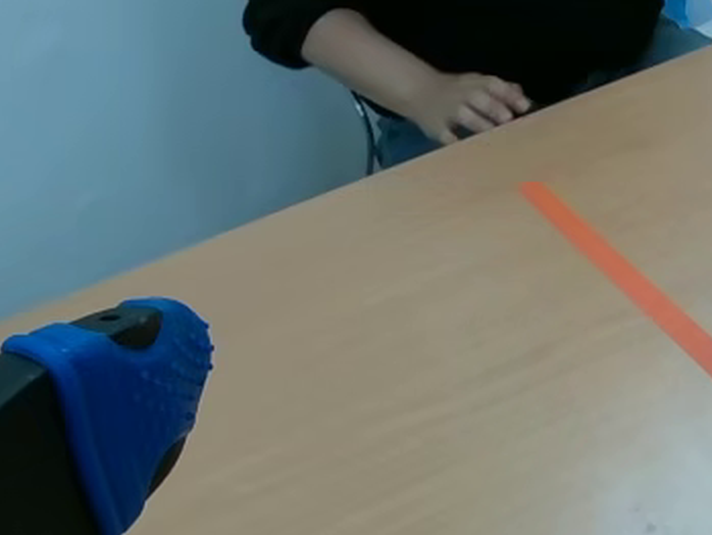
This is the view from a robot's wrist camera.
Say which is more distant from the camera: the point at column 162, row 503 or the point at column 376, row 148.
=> the point at column 376, row 148
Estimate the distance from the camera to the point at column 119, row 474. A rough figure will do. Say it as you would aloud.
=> four inches
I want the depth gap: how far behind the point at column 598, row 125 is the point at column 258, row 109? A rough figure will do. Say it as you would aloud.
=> seventeen inches
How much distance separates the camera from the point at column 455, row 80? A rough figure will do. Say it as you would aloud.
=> thirty-two inches
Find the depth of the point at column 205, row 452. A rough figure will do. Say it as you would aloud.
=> nineteen inches
